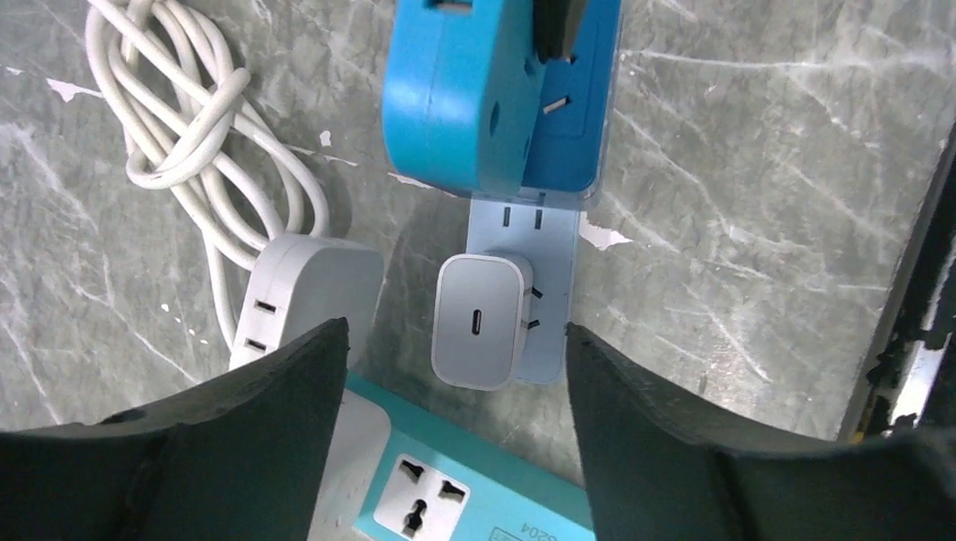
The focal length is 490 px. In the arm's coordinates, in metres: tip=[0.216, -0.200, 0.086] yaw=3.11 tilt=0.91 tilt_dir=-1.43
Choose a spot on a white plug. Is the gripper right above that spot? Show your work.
White plug: at (483, 301)
Spot straight below the gripper: (461, 328)
Offset right in the image ≈ 0.007 m
Offset up in the image ≈ 0.008 m
Image right, in the arm's axes = (cos(yaw), sin(yaw)) = (cos(3.11), sin(3.11)) = (-1.000, 0.032)
Image up, in the arm's axes = (-sin(yaw), cos(yaw)) = (-0.032, -1.000)
Move = offset right × image right + offset up × image up = 0.007 × (-1.000, 0.032) + 0.008 × (-0.032, -1.000) = (-0.007, -0.008) m
New position = tip + move = (0.216, -0.200) + (-0.007, -0.008) = (0.209, -0.208) m
Distance to move = √((-0.007)² + (-0.008)²) = 0.011 m
Lined up (within 0.02 m)? 0.011 < 0.02, so yes
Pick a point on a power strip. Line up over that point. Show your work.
Power strip: at (456, 490)
Spot straight below the gripper: (461, 328)
Offset right in the image ≈ -0.013 m
Offset up in the image ≈ -0.071 m
Image right, in the arm's axes = (cos(yaw), sin(yaw)) = (cos(3.11), sin(3.11)) = (-1.000, 0.032)
Image up, in the arm's axes = (-sin(yaw), cos(yaw)) = (-0.032, -1.000)
Move = offset right × image right + offset up × image up = -0.013 × (-1.000, 0.032) + (-0.071) × (-0.032, -1.000) = (0.015, 0.071) m
New position = tip + move = (0.216, -0.200) + (0.015, 0.071) = (0.231, -0.129) m
Distance to move = √(0.015² + 0.071²) = 0.073 m
Lined up before moving (within 0.02 m)? 0.073 ≥ 0.02, so no
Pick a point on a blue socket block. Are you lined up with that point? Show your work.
Blue socket block: at (466, 70)
Spot straight below the gripper: (461, 328)
Offset right in the image ≈ 0.021 m
Offset up in the image ≈ 0.047 m
Image right, in the arm's axes = (cos(yaw), sin(yaw)) = (cos(3.11), sin(3.11)) = (-1.000, 0.032)
Image up, in the arm's axes = (-sin(yaw), cos(yaw)) = (-0.032, -1.000)
Move = offset right × image right + offset up × image up = 0.021 × (-1.000, 0.032) + 0.047 × (-0.032, -1.000) = (-0.023, -0.046) m
New position = tip + move = (0.216, -0.200) + (-0.023, -0.046) = (0.193, -0.246) m
Distance to move = √((-0.023)² + (-0.046)²) = 0.051 m
Lined up (within 0.02 m)? 0.051 ≥ 0.02, so no
